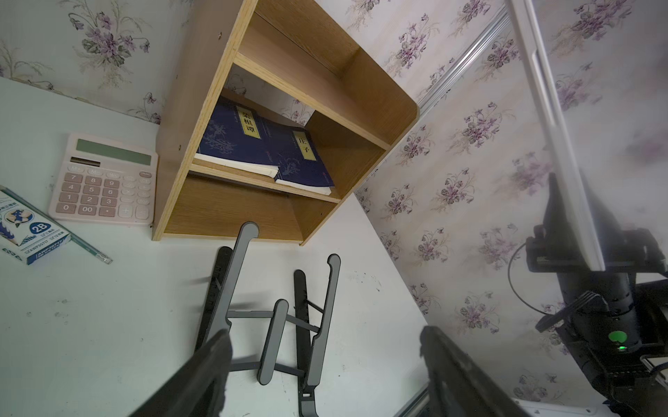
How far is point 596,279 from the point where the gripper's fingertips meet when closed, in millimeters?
332

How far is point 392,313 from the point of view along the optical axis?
2.211 ft

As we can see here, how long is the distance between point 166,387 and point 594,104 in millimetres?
947

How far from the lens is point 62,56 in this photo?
17.14 inches

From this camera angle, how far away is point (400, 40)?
70.0 cm

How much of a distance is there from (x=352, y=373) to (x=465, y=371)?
49.0 centimetres

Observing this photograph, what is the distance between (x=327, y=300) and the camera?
1.396ft

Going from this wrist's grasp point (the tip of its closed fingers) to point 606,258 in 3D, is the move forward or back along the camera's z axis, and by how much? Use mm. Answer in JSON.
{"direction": "forward", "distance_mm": 148}

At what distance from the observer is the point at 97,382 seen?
26.5 centimetres

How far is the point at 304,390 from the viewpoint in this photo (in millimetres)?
389

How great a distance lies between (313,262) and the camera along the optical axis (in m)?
0.601

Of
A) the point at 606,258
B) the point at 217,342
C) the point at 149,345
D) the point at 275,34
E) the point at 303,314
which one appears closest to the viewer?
the point at 217,342

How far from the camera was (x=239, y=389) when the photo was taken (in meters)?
0.343

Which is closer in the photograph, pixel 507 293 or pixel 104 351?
pixel 104 351

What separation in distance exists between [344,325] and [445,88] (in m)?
0.844

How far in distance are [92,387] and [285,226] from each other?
15.22 inches

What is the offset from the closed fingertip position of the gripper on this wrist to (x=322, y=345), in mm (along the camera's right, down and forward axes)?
(-14, 179, 313)

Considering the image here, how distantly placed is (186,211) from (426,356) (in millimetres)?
470

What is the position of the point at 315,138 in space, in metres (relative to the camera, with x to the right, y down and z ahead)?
(-0.039, -0.158, 0.589)

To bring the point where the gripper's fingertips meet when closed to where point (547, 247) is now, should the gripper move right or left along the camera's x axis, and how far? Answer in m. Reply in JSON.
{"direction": "right", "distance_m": 0.251}

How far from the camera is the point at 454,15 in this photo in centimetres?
71.3

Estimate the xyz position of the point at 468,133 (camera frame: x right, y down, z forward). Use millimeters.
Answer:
(485, -237, 820)

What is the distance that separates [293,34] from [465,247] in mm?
768

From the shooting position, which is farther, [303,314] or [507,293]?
[507,293]

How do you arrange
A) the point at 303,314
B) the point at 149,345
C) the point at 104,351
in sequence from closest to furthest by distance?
the point at 104,351 → the point at 149,345 → the point at 303,314

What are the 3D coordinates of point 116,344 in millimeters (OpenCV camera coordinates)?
(-268, 163, 292)

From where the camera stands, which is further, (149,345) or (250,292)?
(250,292)
